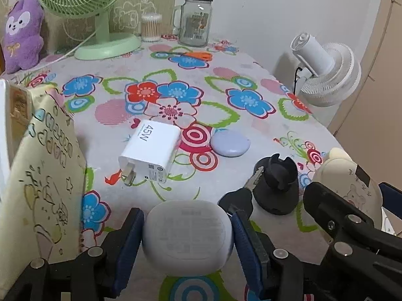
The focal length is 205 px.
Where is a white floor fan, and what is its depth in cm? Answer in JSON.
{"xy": [326, 75], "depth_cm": 54.4}
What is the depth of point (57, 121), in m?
0.13
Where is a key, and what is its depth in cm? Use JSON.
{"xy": [236, 202], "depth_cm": 18.0}
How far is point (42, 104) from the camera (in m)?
0.11
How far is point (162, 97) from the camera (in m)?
0.29
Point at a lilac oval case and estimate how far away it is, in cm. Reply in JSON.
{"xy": [230, 143], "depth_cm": 22.4}
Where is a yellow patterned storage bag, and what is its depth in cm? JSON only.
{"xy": [41, 188], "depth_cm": 9.2}
